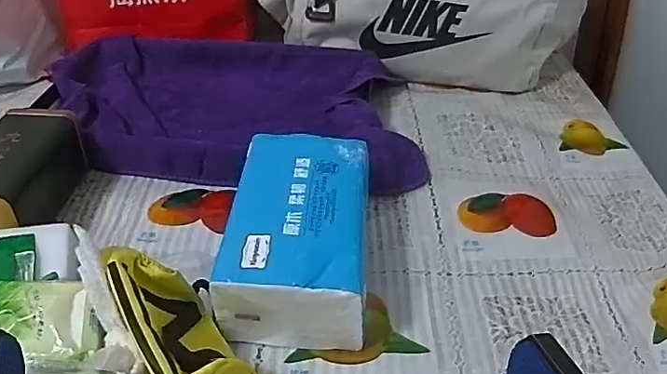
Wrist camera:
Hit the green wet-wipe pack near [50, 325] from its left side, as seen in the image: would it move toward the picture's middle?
Yes.
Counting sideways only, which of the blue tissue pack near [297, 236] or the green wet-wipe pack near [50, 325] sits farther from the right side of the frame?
The green wet-wipe pack.
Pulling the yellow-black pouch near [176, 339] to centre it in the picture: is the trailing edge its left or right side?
Left.
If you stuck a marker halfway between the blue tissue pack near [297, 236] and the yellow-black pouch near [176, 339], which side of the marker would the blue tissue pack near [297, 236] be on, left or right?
Right.
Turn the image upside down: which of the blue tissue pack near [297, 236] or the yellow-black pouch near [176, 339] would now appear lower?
The blue tissue pack.
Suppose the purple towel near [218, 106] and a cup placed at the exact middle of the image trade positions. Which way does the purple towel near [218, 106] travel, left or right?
Right.
